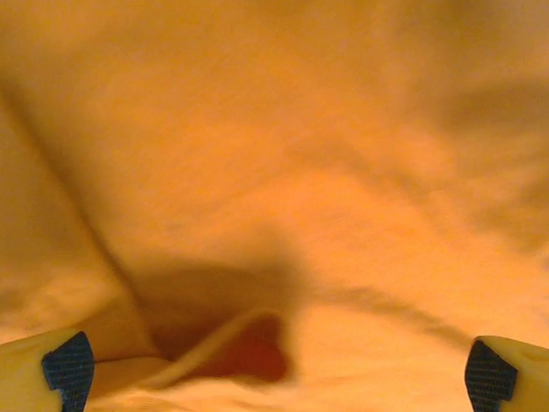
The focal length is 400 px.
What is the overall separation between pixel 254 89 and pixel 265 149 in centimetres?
1.8

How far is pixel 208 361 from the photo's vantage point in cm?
14.7

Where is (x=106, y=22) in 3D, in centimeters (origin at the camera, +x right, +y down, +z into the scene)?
(-3.9, -4.3, 9.2)

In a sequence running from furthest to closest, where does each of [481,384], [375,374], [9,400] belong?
1. [375,374]
2. [481,384]
3. [9,400]

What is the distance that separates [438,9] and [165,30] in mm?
81

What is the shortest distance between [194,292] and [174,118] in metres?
0.059

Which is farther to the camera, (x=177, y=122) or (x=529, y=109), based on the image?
(x=529, y=109)

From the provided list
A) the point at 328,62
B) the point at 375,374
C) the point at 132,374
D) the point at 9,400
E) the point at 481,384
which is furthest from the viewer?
the point at 375,374

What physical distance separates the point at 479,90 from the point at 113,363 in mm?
160

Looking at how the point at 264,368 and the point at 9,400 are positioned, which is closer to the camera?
the point at 9,400

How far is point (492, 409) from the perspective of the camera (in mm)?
85

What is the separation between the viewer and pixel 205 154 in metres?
0.115

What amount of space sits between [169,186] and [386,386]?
150 millimetres

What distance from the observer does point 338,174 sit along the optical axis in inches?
5.19

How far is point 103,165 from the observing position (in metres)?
0.107

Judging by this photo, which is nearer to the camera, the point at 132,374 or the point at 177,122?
the point at 177,122

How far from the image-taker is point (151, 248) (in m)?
0.121

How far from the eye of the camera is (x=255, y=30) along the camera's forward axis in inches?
4.12

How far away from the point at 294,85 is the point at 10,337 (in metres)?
0.114

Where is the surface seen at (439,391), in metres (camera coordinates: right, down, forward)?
(0.089, 0.100, 0.211)

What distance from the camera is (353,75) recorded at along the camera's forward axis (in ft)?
0.390

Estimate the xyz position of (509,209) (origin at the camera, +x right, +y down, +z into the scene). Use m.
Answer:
(0.100, 0.001, 0.166)

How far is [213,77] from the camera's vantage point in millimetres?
106
